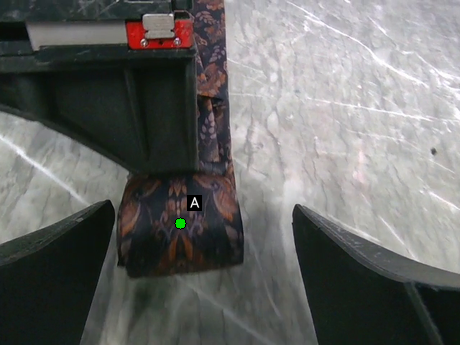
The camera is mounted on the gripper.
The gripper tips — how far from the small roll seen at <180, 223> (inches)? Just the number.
1.1
